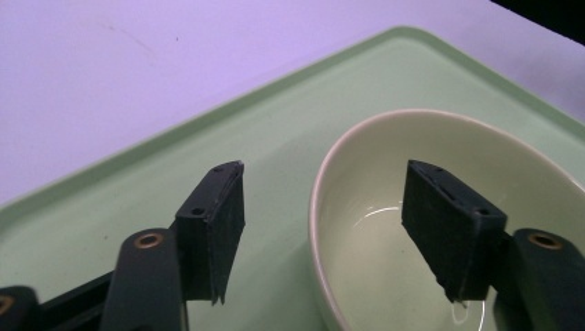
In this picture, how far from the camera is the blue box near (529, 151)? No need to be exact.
Blue box not visible.
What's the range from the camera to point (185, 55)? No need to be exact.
0.24 m.
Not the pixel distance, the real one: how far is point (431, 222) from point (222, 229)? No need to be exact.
0.06 m.
